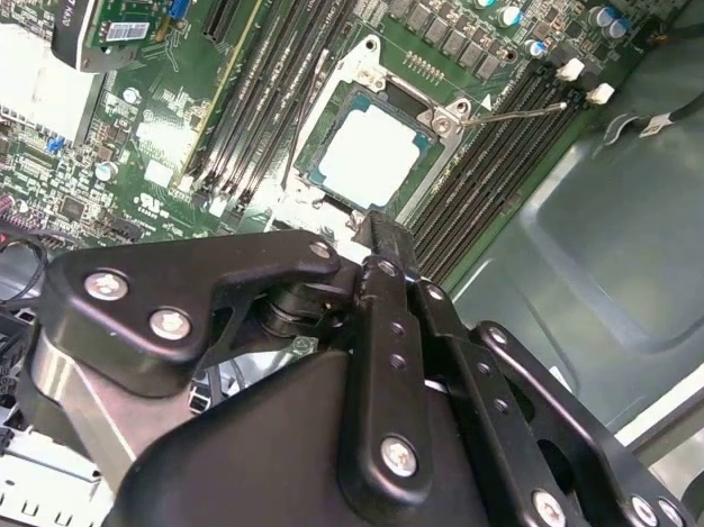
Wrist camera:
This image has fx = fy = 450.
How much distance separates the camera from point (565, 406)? About 10.3 cm.
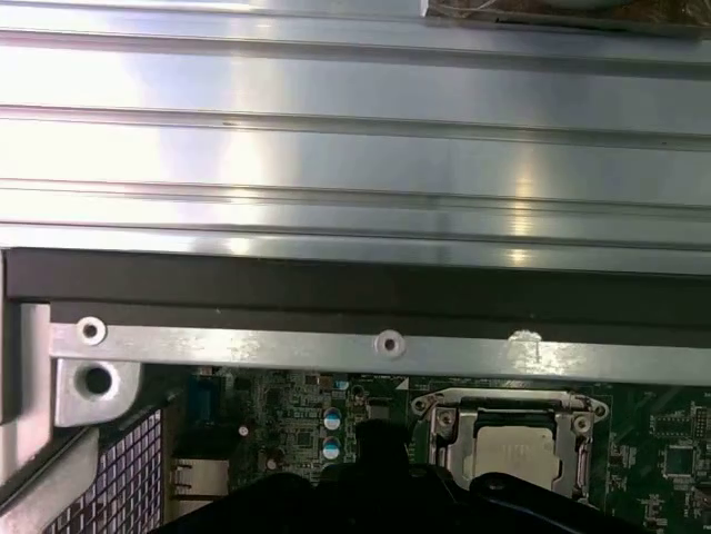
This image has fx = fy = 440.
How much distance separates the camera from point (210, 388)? About 22.3 cm.
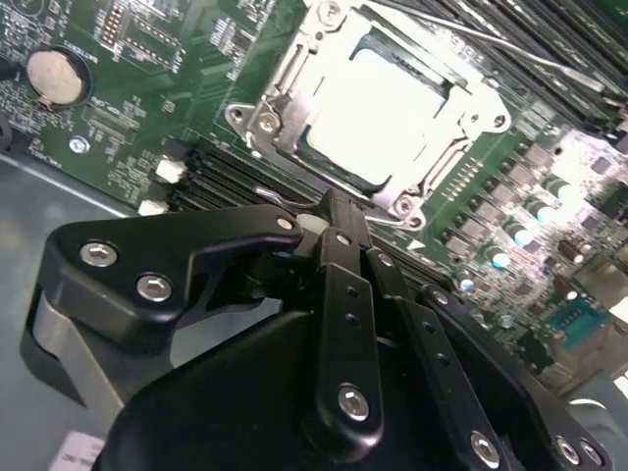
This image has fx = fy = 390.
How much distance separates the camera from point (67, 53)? About 15.0 cm.
